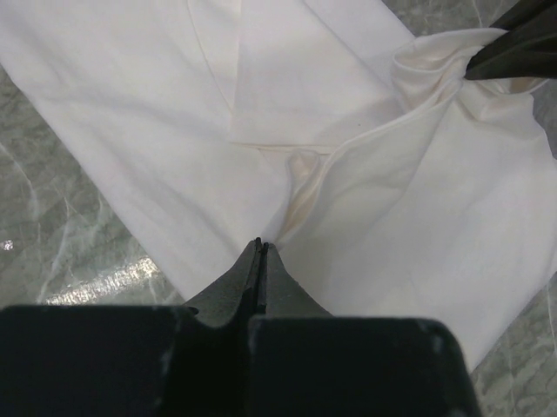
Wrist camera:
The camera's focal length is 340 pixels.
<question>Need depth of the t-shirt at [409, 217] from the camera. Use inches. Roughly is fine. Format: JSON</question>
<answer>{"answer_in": 9}</answer>
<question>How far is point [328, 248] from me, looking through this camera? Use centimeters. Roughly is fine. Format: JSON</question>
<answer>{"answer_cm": 21}</answer>
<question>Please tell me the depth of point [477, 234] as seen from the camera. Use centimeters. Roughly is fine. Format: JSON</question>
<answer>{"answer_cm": 24}</answer>
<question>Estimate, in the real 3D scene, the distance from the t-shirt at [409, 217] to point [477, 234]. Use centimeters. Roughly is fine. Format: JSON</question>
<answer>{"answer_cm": 6}</answer>
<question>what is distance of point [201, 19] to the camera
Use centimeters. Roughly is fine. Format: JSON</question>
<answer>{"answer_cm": 25}</answer>
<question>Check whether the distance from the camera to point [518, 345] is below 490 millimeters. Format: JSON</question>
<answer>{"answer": true}</answer>
